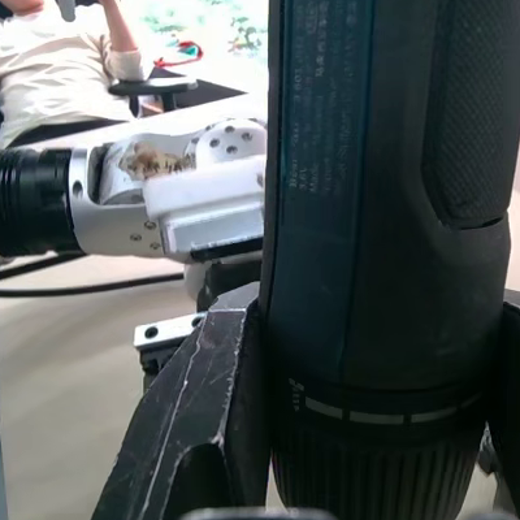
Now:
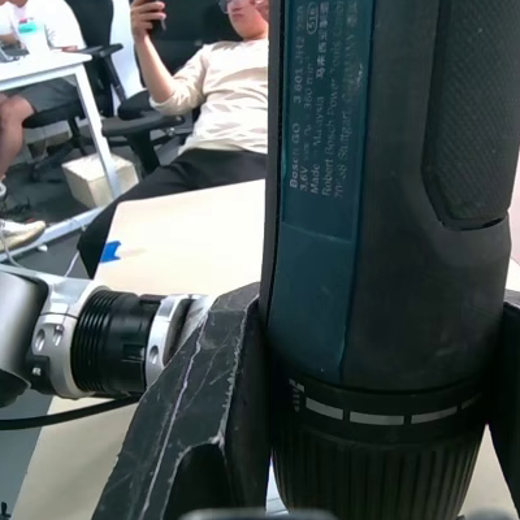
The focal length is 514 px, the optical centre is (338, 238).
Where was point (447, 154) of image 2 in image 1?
on the gripper
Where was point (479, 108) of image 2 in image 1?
on the gripper
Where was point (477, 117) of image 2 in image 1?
on the gripper
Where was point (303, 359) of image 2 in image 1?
on the gripper
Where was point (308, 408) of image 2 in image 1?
on the gripper
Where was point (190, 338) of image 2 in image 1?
on the gripper
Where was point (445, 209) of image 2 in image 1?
on the gripper
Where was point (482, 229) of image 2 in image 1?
on the gripper
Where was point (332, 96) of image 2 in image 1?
on the gripper
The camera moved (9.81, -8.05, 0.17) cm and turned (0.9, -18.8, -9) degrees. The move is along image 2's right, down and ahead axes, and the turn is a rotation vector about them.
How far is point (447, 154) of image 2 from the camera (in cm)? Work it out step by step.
Same point in image 1: it moves with the camera, so can't triangulate
Depth ≈ 6.2 cm
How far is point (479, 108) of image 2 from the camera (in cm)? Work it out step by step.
Same point in image 1: it moves with the camera, so can't triangulate
Depth ≈ 6.2 cm
